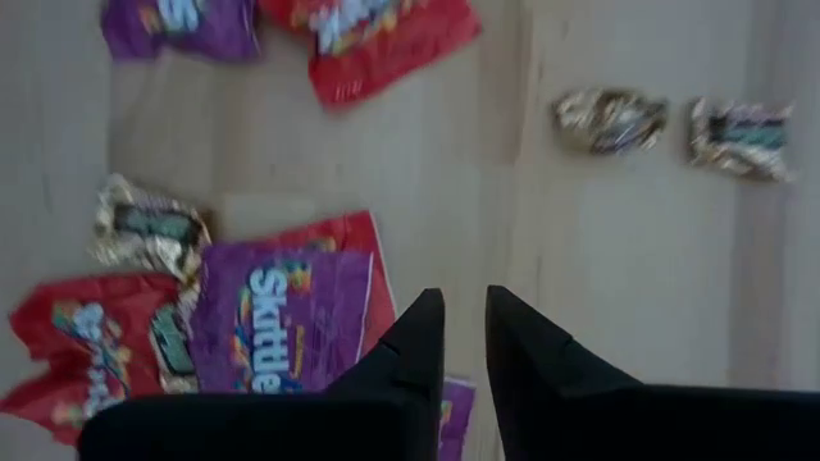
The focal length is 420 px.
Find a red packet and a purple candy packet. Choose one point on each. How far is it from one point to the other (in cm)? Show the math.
Red packet: at (81, 322), depth ≈ 17.1 cm
Purple candy packet: at (459, 389), depth ≈ 19.5 cm
Gap across the image ≈ 16.3 cm
Depth gap = 19.5 - 17.1 = 2.4 cm
Distance = √(gap across the image² + depth gap²) = √(16.3² + 2.4²) = 16.5 cm
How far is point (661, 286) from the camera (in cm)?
20.2
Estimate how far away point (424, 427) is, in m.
0.063
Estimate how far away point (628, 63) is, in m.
0.198
